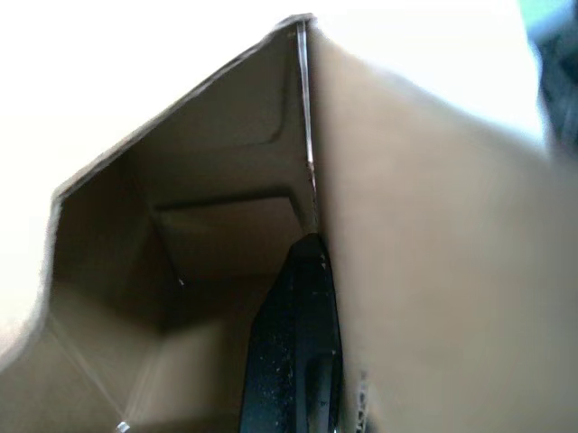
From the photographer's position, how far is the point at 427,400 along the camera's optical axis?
68mm

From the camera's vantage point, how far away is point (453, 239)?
0.087 m

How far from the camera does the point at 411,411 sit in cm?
6.9

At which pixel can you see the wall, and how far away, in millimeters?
(433, 270), 82 millimeters

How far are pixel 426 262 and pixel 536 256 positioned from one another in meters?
0.032

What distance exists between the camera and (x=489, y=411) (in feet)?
0.212

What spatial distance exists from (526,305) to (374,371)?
0.038 metres

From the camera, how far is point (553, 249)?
95mm

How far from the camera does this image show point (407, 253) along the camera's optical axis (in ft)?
0.277

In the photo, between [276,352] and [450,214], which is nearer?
[276,352]

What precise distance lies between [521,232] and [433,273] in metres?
0.033

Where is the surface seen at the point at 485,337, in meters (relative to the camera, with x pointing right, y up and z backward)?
(0.040, -0.025, -0.073)

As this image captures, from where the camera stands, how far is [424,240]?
0.086 metres

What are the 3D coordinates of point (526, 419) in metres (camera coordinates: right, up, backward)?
(0.044, -0.037, -0.065)

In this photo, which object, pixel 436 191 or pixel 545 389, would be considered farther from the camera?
pixel 436 191

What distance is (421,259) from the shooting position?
0.084 m
